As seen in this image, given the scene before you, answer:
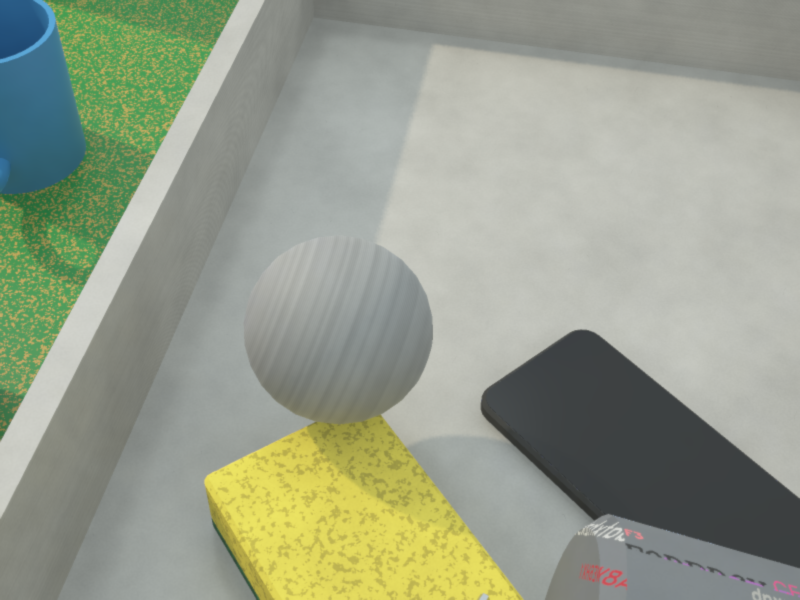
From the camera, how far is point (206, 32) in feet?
2.156

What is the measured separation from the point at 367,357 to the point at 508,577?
0.111m

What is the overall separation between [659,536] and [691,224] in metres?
0.265

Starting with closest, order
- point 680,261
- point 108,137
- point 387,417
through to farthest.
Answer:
1. point 387,417
2. point 680,261
3. point 108,137

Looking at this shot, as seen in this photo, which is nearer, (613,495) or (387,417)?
(613,495)

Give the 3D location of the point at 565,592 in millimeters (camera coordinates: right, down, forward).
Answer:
(54, 95, 337)

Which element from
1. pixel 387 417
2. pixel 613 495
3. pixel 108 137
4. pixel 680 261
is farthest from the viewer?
pixel 108 137

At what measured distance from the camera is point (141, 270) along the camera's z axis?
0.427m

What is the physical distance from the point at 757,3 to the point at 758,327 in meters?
0.218

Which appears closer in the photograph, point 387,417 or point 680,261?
point 387,417

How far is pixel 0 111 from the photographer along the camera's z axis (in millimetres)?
511

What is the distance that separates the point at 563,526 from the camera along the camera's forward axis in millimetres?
421

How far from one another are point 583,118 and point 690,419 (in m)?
0.222

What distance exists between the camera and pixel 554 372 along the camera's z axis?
0.465 metres

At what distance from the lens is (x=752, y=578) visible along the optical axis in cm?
30.8

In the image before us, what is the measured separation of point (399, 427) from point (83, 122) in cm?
27.8

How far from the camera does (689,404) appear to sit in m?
0.465

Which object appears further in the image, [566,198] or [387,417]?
[566,198]

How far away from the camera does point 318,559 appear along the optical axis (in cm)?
37.1

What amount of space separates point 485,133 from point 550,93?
0.057 m

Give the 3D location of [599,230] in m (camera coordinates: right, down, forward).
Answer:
(0.104, -0.036, 0.540)

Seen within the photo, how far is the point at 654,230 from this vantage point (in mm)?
542

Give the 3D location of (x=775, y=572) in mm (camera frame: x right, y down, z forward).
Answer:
(115, 83, 316)
